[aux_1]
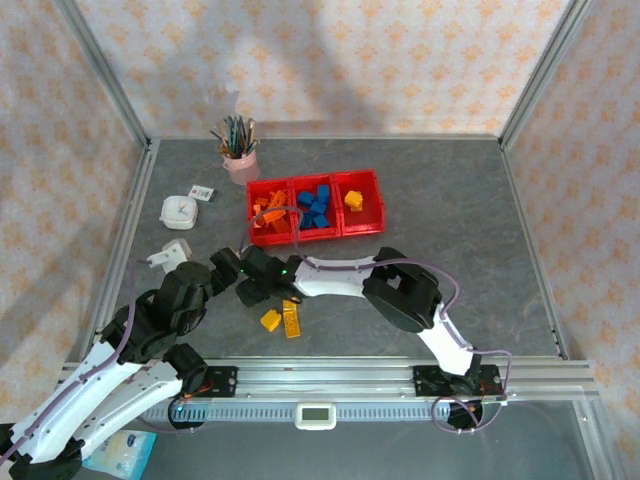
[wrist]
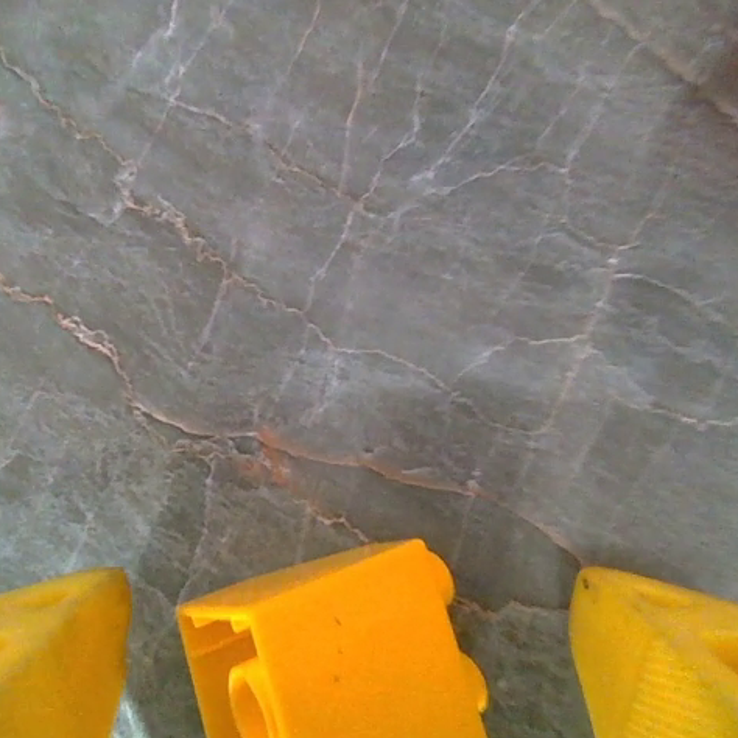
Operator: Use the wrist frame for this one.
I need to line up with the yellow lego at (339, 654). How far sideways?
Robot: Left: 0.002 m.
